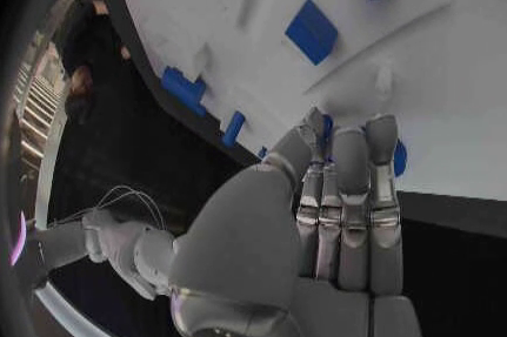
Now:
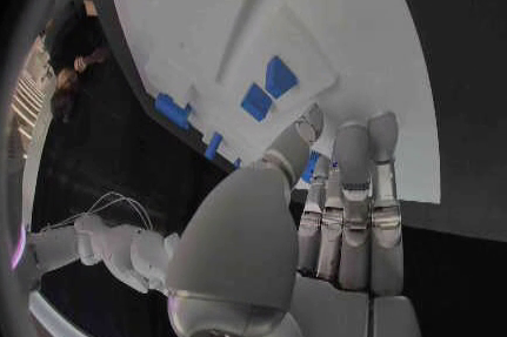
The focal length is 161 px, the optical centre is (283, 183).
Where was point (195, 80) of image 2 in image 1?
[212, 36]
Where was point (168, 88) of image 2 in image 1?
[177, 57]
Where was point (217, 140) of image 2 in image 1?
[236, 125]
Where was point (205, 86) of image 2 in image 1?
[224, 44]
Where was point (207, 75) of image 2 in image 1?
[230, 20]
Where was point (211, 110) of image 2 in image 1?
[231, 83]
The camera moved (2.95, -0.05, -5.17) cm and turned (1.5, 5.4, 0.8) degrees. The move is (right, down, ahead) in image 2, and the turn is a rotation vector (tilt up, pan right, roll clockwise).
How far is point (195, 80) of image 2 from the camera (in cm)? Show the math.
Same point in image 1: (212, 36)
Lens distortion: too large to triangulate
Depth by eye ≈ 15.3 cm
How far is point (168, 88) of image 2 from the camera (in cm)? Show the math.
Same point in image 1: (177, 57)
Lens distortion: too large to triangulate
Depth by eye ≈ 18.0 cm
